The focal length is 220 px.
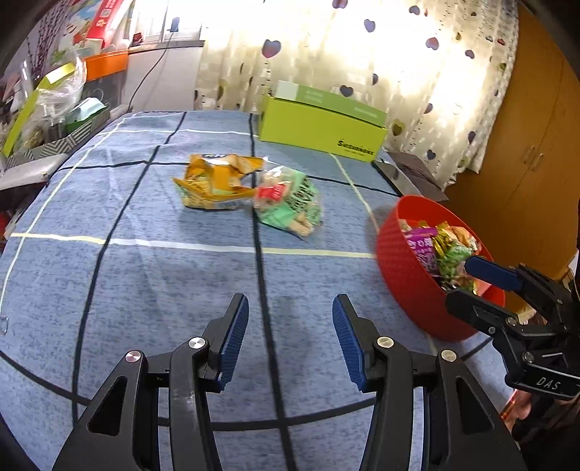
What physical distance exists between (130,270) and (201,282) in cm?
7.0

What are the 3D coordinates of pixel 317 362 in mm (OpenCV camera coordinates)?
(23, 93, 156)

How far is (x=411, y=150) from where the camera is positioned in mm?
824

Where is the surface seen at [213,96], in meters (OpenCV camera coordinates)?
(-0.230, -0.451, 0.549)

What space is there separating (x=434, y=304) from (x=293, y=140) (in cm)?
37.7

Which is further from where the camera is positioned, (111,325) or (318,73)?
(318,73)

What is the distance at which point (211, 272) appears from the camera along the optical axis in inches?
7.36

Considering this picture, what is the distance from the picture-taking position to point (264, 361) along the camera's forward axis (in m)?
0.148

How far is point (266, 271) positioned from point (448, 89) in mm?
974

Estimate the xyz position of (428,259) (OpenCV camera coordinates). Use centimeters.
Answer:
(14.5, 1.7, 19.8)

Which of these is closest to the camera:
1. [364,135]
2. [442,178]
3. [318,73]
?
[364,135]

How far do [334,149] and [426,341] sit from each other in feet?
1.301

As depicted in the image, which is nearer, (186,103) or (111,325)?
(111,325)

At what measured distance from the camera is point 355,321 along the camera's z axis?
0.280 feet

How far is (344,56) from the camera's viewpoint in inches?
20.17

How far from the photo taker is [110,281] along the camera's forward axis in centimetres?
14.9

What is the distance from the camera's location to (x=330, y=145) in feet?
1.406

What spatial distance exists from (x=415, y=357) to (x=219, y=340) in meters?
0.074

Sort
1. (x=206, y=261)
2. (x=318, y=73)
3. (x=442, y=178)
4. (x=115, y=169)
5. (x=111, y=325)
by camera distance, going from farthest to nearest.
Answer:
(x=442, y=178) > (x=318, y=73) > (x=115, y=169) > (x=206, y=261) > (x=111, y=325)

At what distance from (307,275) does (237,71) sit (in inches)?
24.44

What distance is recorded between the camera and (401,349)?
0.218ft

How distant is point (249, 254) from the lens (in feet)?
0.689

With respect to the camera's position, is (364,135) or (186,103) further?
(186,103)
